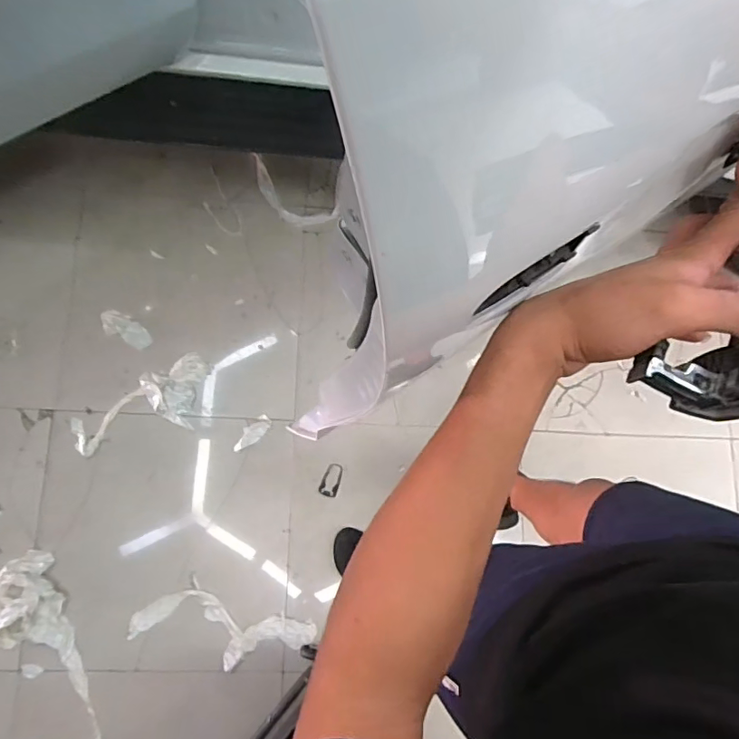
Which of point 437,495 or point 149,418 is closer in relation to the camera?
point 437,495

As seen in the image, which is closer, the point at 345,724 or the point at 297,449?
the point at 345,724

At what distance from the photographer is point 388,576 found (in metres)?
0.281

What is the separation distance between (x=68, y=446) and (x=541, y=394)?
120.4cm

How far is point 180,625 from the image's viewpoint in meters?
1.196

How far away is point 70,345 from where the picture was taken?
1.210 m

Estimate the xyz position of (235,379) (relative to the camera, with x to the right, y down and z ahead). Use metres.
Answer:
(-0.348, 0.029, 1.311)

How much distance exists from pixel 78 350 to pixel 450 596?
120.5 centimetres

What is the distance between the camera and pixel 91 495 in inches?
46.69

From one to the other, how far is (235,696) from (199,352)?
87.2 centimetres

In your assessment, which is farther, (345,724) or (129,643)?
(129,643)

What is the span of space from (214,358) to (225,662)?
0.745 metres

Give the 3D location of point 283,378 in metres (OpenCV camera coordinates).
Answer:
(-0.222, 0.024, 1.308)

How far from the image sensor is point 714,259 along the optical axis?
29.6 cm

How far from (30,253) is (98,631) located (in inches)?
37.48

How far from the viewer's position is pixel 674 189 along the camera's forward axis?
13.44 inches

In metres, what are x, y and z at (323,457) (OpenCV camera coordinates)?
(-0.117, 0.225, 1.290)

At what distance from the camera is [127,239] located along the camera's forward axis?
1.299 m

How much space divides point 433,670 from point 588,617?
0.150 meters

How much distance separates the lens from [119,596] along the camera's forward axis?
1170mm

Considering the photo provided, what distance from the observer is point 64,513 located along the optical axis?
116.0cm
